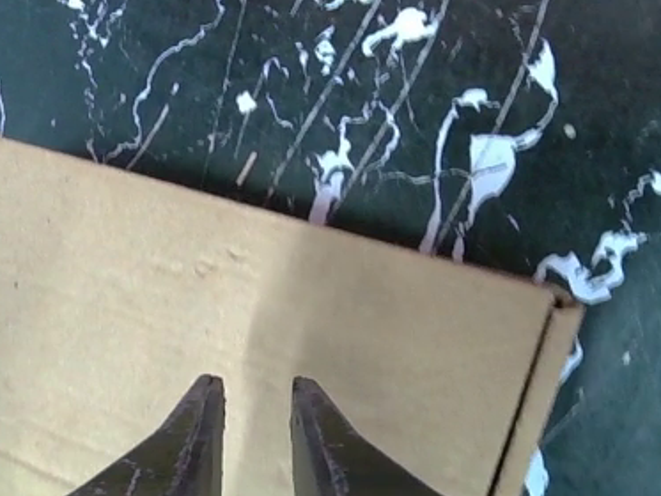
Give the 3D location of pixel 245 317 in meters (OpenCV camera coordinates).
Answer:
(-0.021, 0.018, 0.172)

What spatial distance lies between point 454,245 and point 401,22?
6.9 cm

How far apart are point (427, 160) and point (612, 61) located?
0.056 meters

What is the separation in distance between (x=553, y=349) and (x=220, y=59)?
0.141 metres

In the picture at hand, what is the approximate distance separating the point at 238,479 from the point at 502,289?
81 millimetres

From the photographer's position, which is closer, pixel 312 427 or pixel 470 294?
pixel 312 427

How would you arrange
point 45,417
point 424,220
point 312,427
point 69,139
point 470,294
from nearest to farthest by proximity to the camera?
point 312,427, point 470,294, point 45,417, point 424,220, point 69,139

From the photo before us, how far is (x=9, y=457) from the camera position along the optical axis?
0.632 feet

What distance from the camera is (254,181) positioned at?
0.229m

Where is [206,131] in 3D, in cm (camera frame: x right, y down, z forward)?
(-4.2, -3.9, 23.4)

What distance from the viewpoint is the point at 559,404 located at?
206mm

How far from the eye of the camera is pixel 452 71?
8.44 inches

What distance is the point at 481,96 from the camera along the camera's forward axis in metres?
0.212

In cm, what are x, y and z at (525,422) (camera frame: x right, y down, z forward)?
(4.5, 4.0, 16.1)

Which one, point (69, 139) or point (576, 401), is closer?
point (576, 401)

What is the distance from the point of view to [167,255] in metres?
0.177

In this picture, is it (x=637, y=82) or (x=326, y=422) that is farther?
(x=637, y=82)

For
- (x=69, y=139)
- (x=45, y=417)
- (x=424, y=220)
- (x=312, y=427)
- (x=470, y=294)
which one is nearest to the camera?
(x=312, y=427)

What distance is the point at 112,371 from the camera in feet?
0.602

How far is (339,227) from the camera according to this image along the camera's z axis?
0.729 ft

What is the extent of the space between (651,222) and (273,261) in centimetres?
10.7

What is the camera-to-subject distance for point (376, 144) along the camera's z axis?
220 mm

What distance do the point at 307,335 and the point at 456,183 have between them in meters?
0.073
